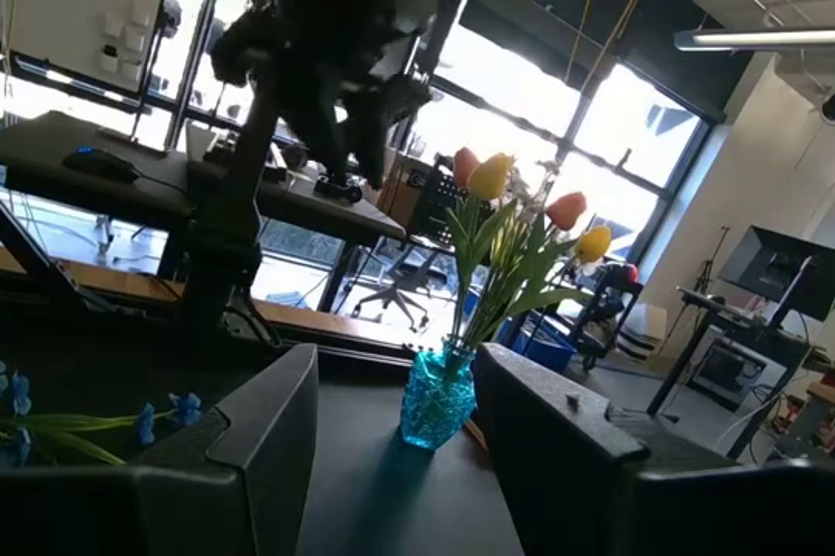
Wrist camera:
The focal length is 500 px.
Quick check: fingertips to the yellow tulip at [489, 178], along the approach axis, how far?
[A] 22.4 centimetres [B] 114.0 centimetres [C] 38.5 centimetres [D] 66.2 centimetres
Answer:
C
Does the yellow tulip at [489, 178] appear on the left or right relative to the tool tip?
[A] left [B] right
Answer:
B
